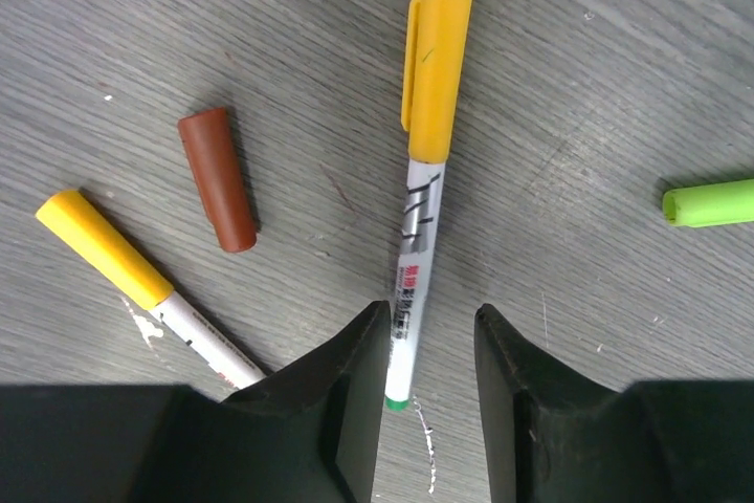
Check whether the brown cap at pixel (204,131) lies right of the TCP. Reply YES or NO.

NO

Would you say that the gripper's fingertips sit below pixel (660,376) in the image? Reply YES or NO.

NO

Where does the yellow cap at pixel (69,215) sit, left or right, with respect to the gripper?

Left

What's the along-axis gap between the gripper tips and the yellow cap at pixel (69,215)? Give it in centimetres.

1.1 centimeters

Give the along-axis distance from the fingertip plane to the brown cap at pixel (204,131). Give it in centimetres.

1.8 centimeters

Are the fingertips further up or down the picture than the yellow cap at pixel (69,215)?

Down

